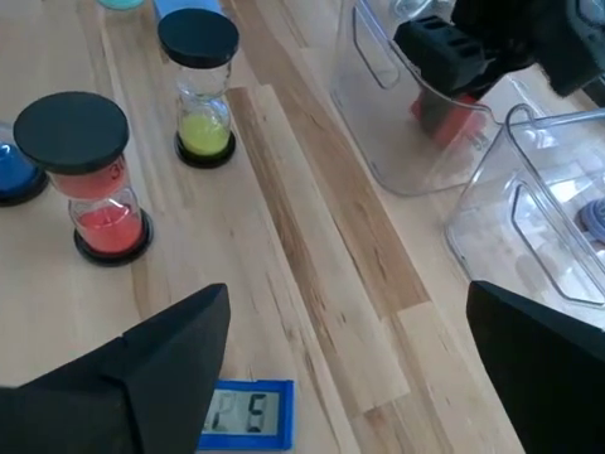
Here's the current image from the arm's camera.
In this image, pixel (242, 95) is behind pixel (125, 233) by roughly 10.9 cm.
Pixel (117, 240) has a depth from the camera of 25.0 cm.
From the lens, pixel (103, 293) is about 25.0 cm away.
Pixel (170, 288) has a depth from the camera of 25.8 cm.
